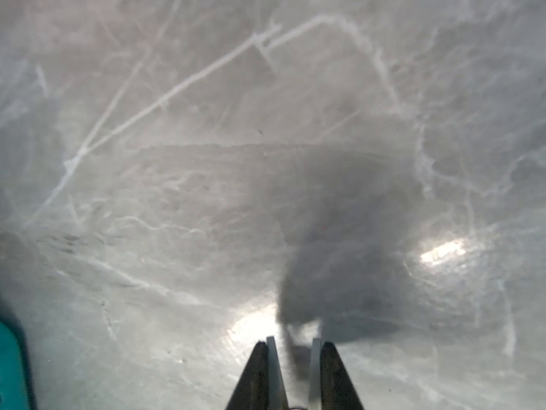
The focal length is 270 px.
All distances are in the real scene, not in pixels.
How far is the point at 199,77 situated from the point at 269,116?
2.7cm

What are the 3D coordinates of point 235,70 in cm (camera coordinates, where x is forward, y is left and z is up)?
(9.0, 1.2, 4.1)

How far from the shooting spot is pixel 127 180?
111 mm

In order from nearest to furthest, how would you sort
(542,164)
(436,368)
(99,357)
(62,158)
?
(542,164) → (436,368) → (62,158) → (99,357)

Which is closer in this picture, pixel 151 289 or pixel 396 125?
pixel 396 125

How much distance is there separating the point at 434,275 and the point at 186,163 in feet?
0.31

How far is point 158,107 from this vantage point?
0.10 metres

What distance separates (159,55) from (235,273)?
3.06 inches

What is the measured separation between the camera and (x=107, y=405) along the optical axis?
148 millimetres

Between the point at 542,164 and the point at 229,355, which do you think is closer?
the point at 542,164

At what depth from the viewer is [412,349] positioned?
95mm

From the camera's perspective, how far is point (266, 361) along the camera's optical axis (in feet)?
0.27

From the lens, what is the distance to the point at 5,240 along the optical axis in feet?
0.45

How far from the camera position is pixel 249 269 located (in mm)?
106

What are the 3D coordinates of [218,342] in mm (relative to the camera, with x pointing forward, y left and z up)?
(118, 23, -55)

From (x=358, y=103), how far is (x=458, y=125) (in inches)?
1.18

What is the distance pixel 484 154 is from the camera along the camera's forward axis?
7.4 cm

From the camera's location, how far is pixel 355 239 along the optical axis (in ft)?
0.30

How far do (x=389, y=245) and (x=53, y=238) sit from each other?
0.14 m

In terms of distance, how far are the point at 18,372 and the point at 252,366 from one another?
14.5 cm

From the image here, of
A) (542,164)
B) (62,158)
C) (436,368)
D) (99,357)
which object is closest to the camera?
(542,164)

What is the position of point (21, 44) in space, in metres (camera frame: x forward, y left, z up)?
(0.110, 0.095, 0.057)

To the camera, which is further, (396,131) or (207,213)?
(207,213)
